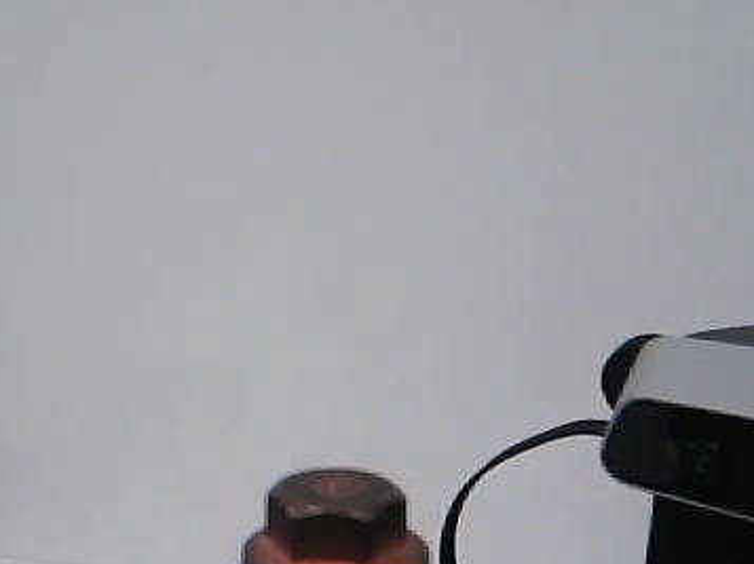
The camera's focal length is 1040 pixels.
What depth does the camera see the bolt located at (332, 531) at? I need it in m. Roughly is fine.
0.11 metres.
